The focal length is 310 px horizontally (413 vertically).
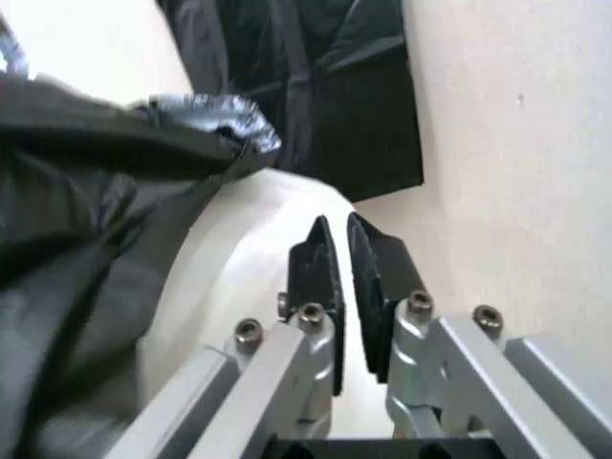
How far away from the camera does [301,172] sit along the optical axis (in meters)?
0.387
